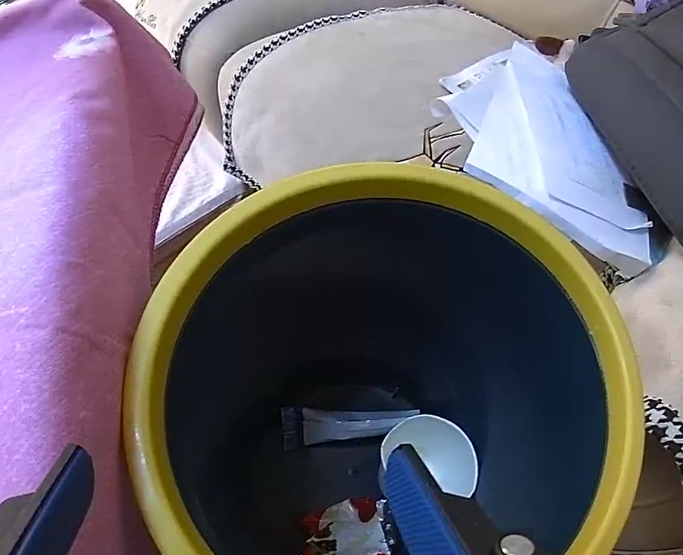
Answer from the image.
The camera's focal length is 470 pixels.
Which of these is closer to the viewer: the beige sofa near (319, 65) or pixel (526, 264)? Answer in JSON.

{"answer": "pixel (526, 264)"}

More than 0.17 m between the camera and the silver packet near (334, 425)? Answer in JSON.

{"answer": true}

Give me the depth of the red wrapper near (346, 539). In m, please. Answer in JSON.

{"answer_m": 0.315}

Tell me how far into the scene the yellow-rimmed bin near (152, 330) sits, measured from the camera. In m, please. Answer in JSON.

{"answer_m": 0.180}

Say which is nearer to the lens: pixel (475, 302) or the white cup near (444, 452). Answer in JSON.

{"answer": "pixel (475, 302)"}

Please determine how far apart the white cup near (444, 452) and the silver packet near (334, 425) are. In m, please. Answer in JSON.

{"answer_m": 0.105}

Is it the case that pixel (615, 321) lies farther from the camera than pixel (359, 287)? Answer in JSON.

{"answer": false}

